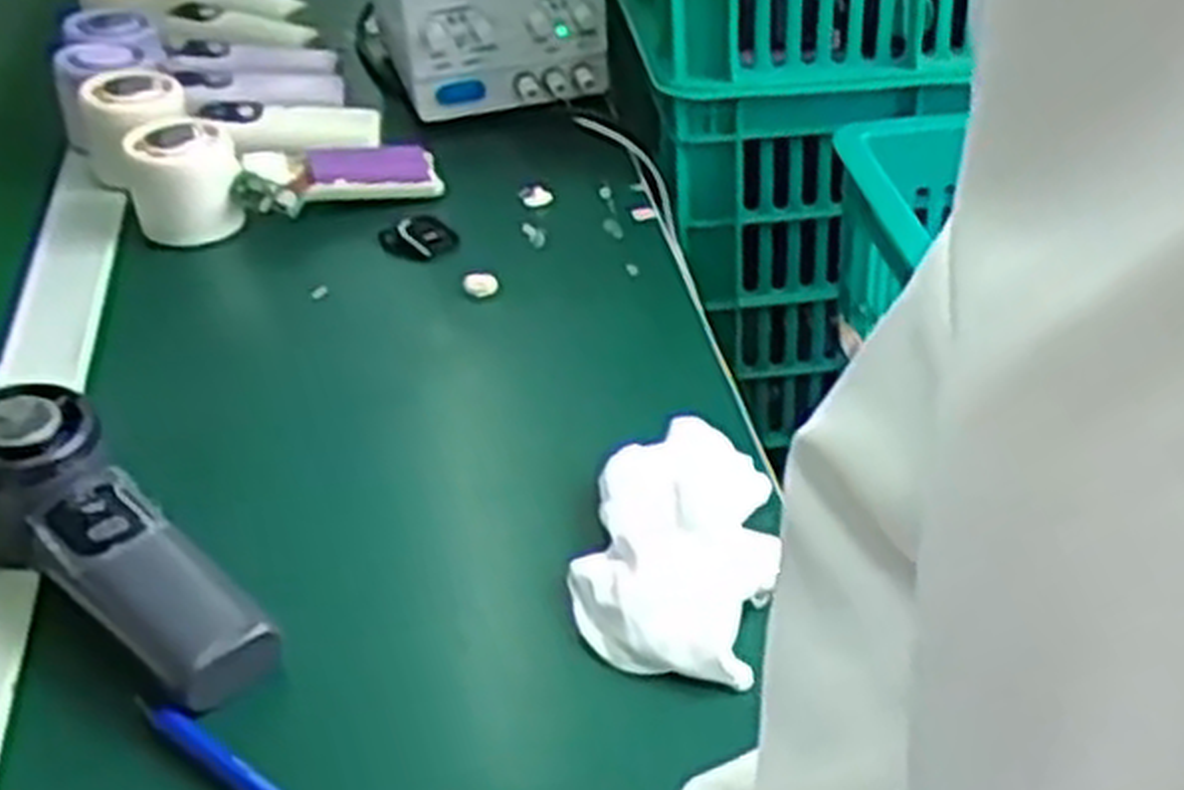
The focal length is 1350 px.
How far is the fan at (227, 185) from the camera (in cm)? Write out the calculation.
Edge pixels: (134, 209), (429, 151)
Real size ≈ 17.1 cm
Apparent size = √((429 − 134)² + (209 − 151)²) = 301 px
Depth = focal length × real size / apparent size = 1350 × 17.1 / 301 = 76.7 cm
